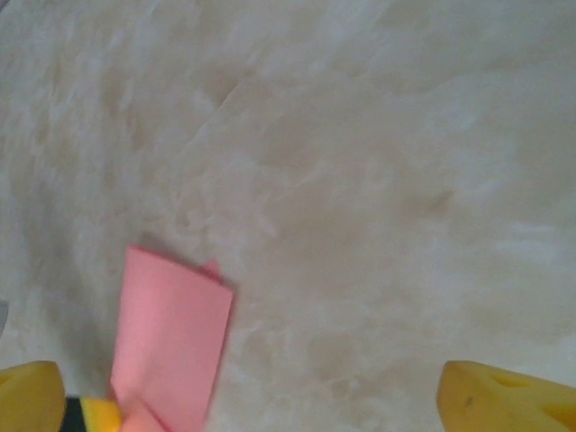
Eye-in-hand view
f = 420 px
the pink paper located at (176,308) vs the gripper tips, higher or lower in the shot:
higher
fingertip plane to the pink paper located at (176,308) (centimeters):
14.5
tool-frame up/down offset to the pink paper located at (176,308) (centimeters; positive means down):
8.9
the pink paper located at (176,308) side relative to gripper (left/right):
left
